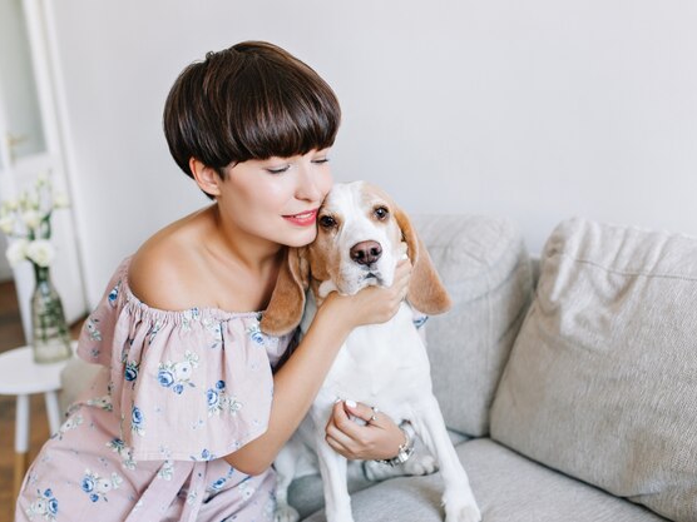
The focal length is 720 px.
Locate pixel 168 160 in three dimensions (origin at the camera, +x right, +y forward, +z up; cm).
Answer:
(-75, 303, 42)

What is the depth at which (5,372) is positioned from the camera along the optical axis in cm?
239

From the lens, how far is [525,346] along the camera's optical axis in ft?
5.22

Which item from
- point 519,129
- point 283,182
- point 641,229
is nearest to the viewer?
point 283,182

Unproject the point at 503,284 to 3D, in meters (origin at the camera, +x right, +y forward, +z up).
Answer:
(0.36, 1.70, -0.06)

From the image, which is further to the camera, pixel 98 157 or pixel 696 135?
pixel 98 157

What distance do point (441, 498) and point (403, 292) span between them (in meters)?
0.43

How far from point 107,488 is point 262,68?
88 centimetres

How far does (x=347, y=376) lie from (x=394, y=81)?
107 centimetres

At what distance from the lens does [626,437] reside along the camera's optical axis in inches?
53.1

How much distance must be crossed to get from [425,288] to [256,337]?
33 cm

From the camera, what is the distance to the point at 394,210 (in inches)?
53.3

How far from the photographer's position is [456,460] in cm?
139

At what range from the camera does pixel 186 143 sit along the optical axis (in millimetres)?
1246

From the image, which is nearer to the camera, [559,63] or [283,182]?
[283,182]

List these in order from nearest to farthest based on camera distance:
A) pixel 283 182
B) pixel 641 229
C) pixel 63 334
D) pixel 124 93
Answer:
pixel 283 182 < pixel 641 229 < pixel 63 334 < pixel 124 93

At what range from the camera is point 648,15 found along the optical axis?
5.29 ft

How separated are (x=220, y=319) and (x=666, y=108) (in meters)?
1.10

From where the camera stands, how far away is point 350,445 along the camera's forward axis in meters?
1.32

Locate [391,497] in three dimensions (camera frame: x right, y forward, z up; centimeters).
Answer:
(9, 149, -49)

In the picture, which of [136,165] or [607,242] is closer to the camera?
[607,242]

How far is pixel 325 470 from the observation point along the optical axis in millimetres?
1391

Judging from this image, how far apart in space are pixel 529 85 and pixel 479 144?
217mm
